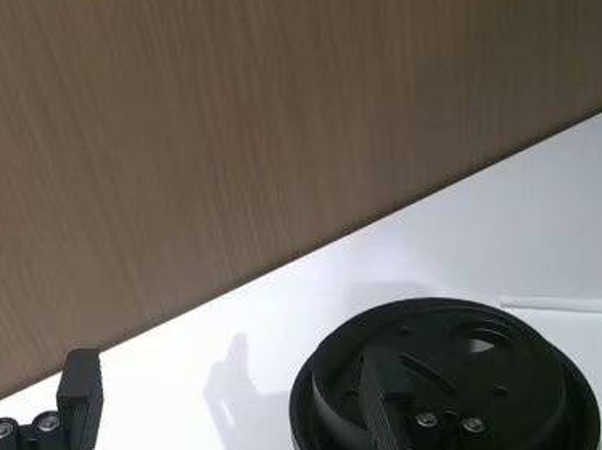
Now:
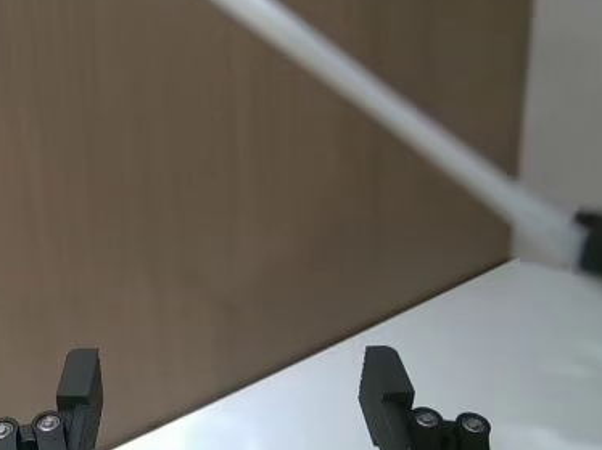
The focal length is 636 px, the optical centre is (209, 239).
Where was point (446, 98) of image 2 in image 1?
out of view
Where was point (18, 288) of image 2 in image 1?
[135, 102]
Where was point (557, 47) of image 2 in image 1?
out of view
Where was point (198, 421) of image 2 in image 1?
[354, 245]
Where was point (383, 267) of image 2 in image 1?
[580, 55]
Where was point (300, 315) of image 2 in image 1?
[471, 121]
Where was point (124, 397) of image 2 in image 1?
[268, 222]
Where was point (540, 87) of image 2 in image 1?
out of view
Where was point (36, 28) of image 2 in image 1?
out of view
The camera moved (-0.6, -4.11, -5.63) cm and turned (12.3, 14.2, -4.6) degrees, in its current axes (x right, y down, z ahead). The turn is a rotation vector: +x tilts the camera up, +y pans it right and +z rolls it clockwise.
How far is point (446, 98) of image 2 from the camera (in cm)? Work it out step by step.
Match in image 1: out of view, so can't triangulate
Depth by eye ≈ 63.9 cm
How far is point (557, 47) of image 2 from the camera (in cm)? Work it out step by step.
Match in image 1: out of view, so can't triangulate
Depth by eye ≈ 67.8 cm
